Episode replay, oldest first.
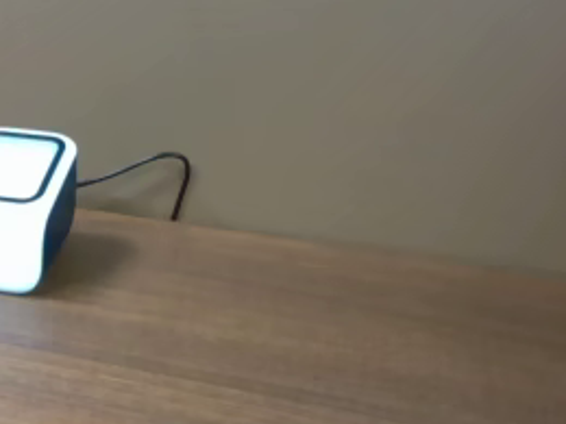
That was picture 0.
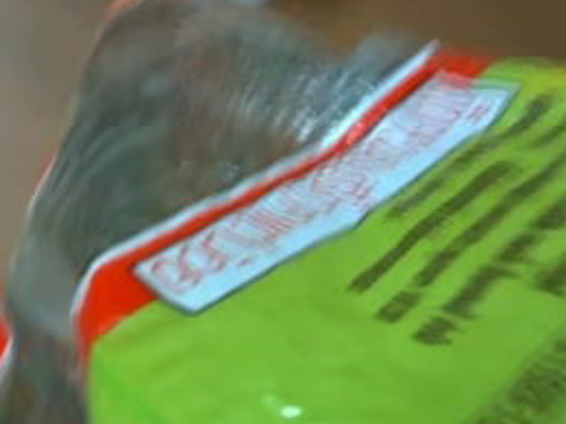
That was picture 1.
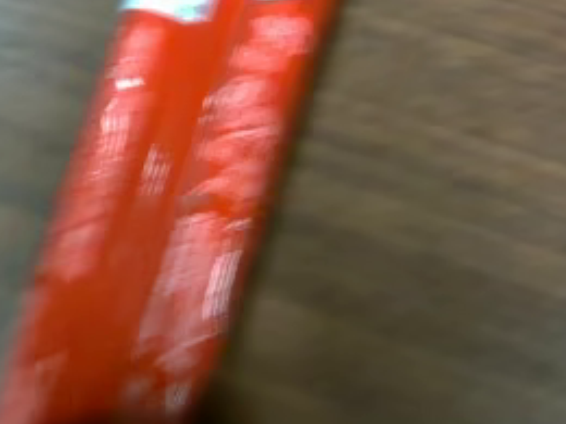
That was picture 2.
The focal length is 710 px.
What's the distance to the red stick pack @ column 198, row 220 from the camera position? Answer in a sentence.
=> From the lens, the red stick pack @ column 198, row 220 is about 0.108 m away.
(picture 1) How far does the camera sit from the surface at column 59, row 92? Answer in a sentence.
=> The photo places the surface at column 59, row 92 at a depth of 0.376 m.
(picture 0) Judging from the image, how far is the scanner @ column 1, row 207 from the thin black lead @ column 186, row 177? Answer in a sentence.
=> The straight-line distance between the scanner @ column 1, row 207 and the thin black lead @ column 186, row 177 is 0.190 m.
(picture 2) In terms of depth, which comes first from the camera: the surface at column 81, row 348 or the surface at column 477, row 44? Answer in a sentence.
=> Between the surface at column 81, row 348 and the surface at column 477, row 44, the one closer to the camera is the surface at column 81, row 348.
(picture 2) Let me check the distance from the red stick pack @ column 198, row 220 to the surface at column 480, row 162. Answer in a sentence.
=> The segment joining the red stick pack @ column 198, row 220 and the surface at column 480, row 162 has a length of 0.047 m.
